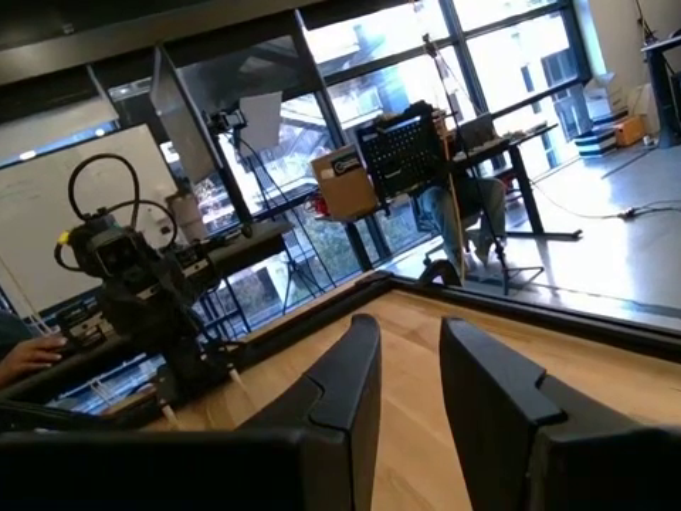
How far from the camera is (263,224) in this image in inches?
49.81

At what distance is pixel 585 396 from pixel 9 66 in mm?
4043

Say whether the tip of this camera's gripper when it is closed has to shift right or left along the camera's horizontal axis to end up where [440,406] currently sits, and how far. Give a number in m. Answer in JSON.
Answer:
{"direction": "right", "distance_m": 0.081}

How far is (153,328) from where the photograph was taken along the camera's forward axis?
692 millimetres

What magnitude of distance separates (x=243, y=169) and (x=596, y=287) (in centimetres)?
256.4

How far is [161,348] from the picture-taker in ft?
2.341

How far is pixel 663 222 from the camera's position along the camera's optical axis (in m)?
2.691

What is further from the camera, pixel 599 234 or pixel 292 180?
pixel 292 180

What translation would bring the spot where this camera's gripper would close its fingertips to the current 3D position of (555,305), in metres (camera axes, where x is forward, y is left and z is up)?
(0.399, -0.226, -0.039)

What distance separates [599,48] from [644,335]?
222.42 inches

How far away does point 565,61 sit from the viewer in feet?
16.469

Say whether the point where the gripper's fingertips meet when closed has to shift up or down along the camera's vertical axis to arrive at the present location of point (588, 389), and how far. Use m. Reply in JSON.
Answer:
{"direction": "down", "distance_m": 0.097}

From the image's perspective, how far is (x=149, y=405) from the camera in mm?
722

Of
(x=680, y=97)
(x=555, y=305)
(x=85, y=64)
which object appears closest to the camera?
(x=555, y=305)

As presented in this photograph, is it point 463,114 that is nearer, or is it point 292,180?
point 292,180

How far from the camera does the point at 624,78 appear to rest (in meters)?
4.933

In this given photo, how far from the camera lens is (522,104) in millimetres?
4780

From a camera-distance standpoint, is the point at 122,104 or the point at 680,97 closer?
the point at 122,104

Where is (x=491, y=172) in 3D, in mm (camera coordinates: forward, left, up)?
(3407, -1141, 626)

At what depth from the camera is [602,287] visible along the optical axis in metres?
2.274

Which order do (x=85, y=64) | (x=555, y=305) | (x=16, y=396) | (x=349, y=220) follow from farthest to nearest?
(x=85, y=64) → (x=349, y=220) → (x=16, y=396) → (x=555, y=305)

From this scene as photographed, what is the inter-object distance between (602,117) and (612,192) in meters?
1.889

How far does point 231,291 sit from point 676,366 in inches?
140.96

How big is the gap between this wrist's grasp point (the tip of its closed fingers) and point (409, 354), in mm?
486

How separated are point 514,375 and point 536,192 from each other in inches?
185.84

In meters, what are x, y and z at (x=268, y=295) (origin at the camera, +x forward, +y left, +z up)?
(3.847, 0.582, -0.332)

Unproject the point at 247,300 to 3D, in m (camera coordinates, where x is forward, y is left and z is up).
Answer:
(3.800, 0.745, -0.362)
